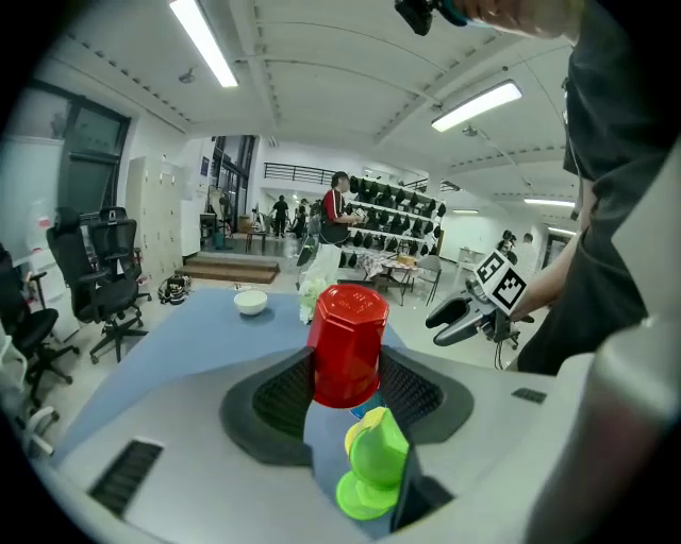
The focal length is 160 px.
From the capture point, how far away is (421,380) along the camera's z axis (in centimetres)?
6.9

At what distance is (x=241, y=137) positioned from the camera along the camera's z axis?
3471 millimetres

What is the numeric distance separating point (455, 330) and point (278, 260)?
3327mm

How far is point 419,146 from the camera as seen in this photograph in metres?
2.496

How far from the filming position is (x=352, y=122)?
7.342ft

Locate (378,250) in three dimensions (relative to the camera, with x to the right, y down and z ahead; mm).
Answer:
(587, -358, 2743)

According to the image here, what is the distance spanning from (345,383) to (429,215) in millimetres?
3320

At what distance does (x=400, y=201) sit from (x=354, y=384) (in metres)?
2.937

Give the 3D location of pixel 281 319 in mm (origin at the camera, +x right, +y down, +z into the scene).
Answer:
(-191, 148, 458)

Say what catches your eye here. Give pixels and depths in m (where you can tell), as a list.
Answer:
- red cup (349, 345): 0.099 m
- green cup (375, 468)
- yellow cup (360, 429)

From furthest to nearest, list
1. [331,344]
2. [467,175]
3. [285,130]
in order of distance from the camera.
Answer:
1. [467,175]
2. [285,130]
3. [331,344]

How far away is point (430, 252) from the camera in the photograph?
9.712ft

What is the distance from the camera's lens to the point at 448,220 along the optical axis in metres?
4.744

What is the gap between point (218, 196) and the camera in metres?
3.186

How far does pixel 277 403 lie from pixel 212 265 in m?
3.317

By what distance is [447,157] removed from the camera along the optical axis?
260.0 centimetres

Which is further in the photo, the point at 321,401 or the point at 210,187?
the point at 210,187

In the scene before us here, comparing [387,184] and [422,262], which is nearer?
[387,184]
